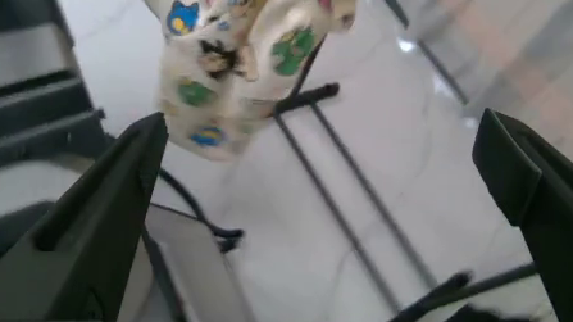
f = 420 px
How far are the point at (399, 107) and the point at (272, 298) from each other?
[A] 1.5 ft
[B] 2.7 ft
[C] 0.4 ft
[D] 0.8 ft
[B] 2.7 ft
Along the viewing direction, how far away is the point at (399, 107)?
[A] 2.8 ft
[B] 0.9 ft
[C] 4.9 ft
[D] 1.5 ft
[C] 4.9 ft
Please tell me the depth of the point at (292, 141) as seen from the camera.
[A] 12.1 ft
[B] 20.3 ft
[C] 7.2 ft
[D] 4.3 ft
[D] 4.3 ft
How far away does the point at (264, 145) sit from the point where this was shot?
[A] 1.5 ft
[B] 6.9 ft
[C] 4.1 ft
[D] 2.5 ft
[C] 4.1 ft
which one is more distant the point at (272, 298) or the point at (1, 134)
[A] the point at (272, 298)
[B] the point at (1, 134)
[A] the point at (272, 298)
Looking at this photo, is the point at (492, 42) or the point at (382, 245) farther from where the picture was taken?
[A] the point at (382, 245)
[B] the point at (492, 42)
[B] the point at (492, 42)
